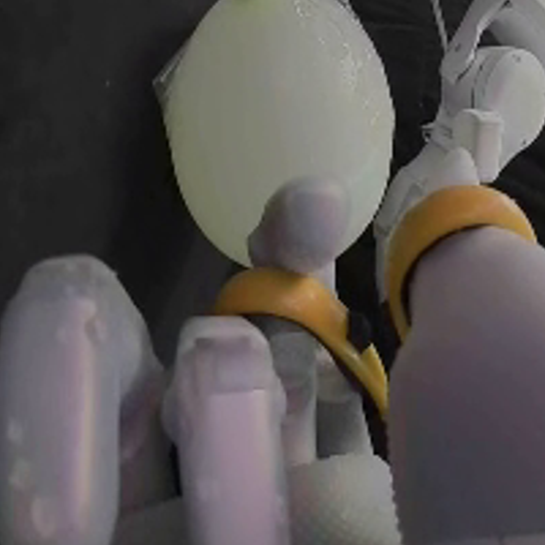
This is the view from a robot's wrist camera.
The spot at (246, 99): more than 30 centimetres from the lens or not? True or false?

False

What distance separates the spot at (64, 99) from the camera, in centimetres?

The spot at (64, 99) sits about 16.2 centimetres away.

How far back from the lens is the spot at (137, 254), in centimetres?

Roughly 26.1 centimetres.

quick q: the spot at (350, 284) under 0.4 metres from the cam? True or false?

False

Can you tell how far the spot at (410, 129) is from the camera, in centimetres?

It's 102.8 centimetres away.

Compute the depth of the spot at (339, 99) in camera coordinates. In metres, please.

0.189 metres, roughly.

